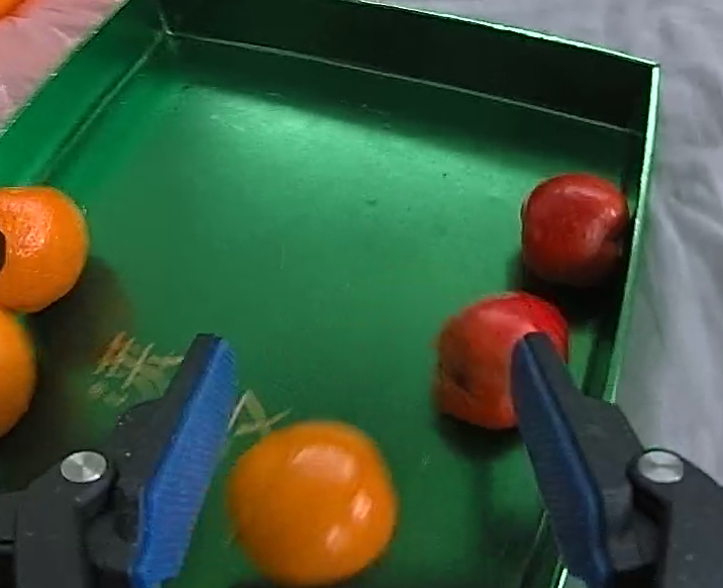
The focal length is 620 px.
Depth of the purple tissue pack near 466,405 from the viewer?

no purple tissue pack in this image

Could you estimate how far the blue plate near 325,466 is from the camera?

not in view

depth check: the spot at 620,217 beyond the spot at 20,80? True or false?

false

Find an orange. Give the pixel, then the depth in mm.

31,243, 169 mm

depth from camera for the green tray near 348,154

217 mm

